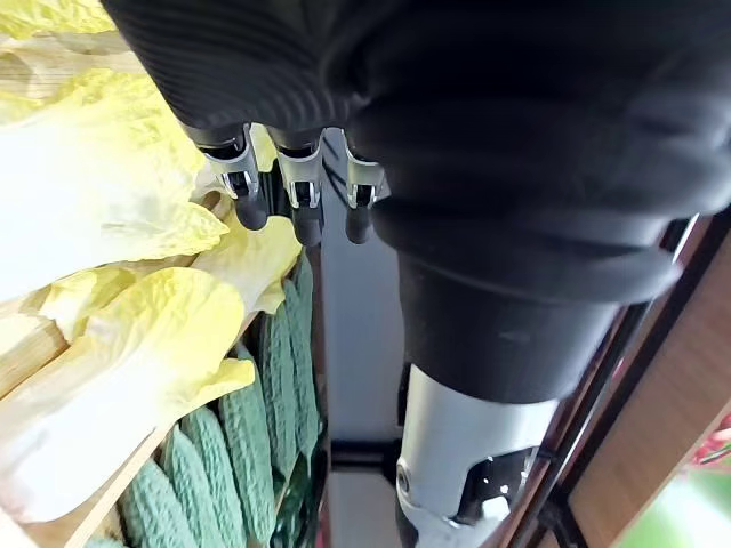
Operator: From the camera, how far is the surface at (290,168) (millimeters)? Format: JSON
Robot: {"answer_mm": 154}
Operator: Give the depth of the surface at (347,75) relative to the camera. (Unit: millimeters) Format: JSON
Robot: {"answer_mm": 57}
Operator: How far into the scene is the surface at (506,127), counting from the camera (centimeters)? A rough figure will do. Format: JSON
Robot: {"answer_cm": 4}
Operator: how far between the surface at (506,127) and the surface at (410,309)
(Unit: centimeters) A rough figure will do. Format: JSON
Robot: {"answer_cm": 3}
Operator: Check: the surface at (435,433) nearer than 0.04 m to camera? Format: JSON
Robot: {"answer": false}
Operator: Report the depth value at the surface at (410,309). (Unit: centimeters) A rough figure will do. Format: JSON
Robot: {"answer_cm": 6}
